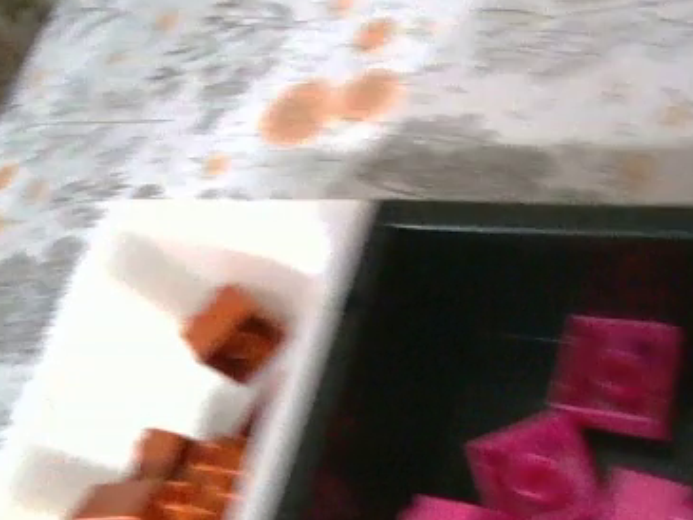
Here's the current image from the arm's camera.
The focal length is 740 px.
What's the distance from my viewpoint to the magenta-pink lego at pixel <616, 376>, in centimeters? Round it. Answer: That's 23 cm.
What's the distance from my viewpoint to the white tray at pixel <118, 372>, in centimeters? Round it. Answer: That's 27 cm.
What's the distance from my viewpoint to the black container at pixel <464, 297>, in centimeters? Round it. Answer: That's 25 cm.
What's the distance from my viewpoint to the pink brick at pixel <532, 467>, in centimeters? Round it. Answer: That's 23 cm.
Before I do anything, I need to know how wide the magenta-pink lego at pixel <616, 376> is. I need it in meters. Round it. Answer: That'd be about 0.04 m.
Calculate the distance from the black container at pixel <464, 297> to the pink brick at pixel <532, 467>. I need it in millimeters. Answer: I get 61 mm.
